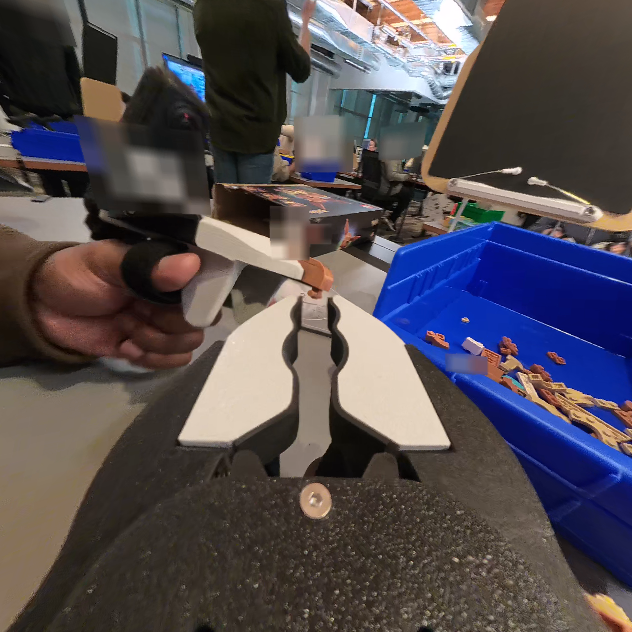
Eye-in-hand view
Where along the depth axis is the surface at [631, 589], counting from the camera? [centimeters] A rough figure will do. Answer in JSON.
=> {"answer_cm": 15}
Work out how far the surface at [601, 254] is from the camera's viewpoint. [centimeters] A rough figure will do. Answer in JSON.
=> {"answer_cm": 30}
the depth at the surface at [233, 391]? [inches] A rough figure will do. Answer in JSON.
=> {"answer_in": 3}
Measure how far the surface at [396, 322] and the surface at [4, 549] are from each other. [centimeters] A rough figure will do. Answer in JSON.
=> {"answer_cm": 25}
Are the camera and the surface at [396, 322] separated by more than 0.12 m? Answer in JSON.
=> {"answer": true}
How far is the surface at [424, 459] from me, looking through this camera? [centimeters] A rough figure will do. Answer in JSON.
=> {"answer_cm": 6}
